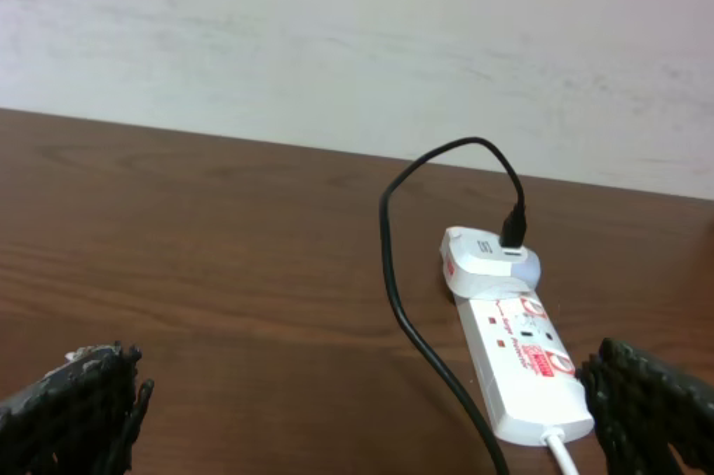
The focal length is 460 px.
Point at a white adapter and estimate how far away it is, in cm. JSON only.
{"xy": [532, 390], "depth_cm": 27.5}
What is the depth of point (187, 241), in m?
0.400
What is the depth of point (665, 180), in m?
0.624
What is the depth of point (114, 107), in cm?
59.3
